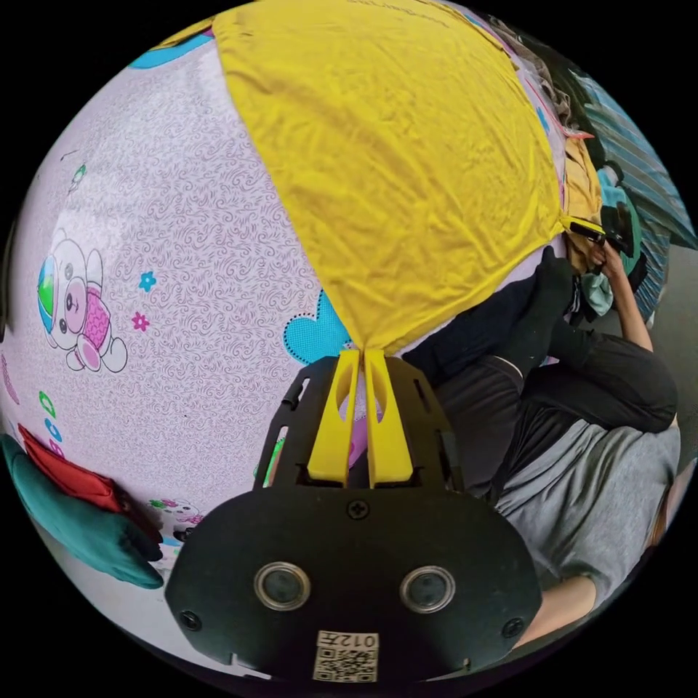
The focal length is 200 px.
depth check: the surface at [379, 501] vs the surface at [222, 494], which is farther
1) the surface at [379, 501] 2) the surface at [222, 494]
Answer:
2
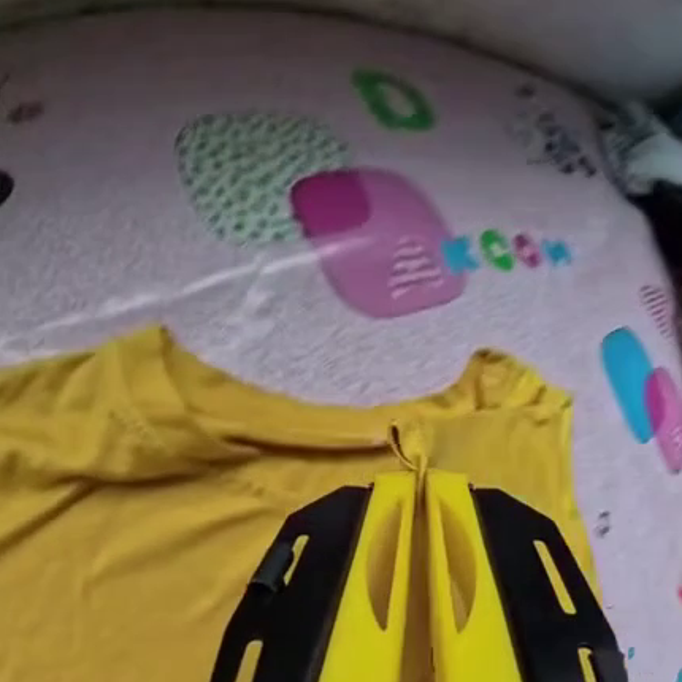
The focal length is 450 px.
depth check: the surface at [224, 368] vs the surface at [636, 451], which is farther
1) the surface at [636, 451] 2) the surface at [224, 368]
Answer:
1
